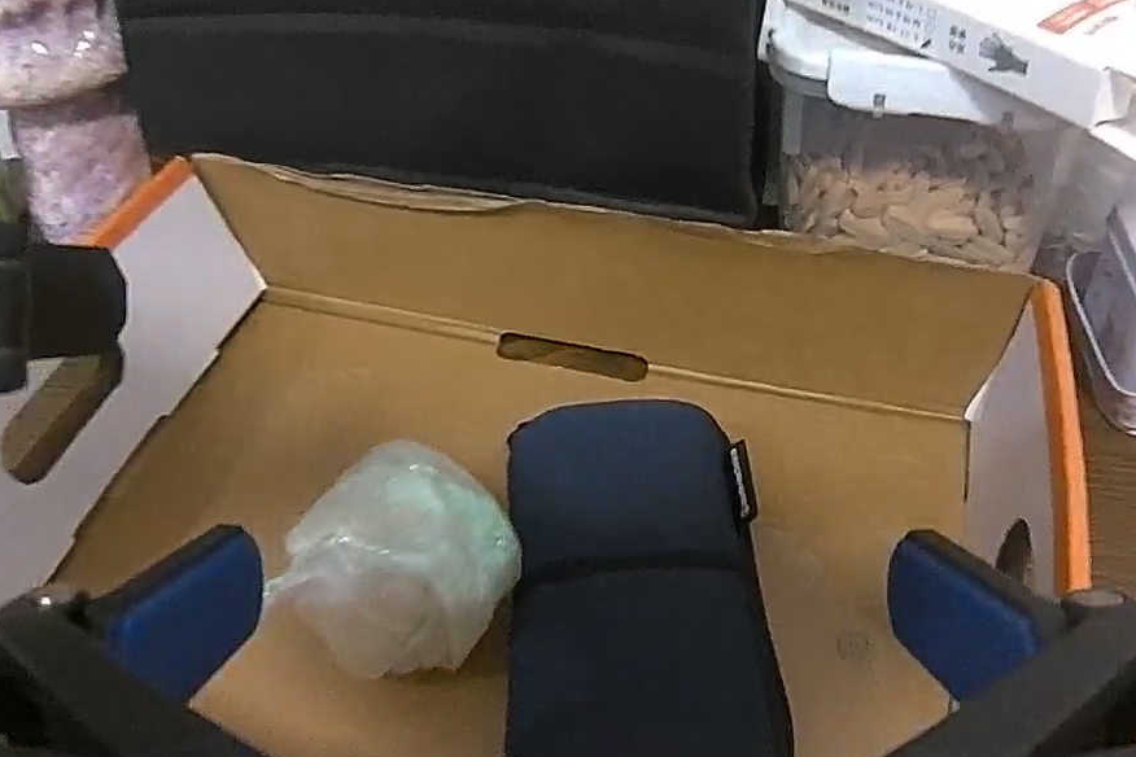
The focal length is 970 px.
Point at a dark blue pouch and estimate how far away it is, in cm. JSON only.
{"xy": [642, 607], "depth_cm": 24.5}
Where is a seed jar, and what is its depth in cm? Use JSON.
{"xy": [901, 179], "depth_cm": 32.4}
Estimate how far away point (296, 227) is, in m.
0.367
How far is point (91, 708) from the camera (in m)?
0.066
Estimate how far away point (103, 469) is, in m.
0.312
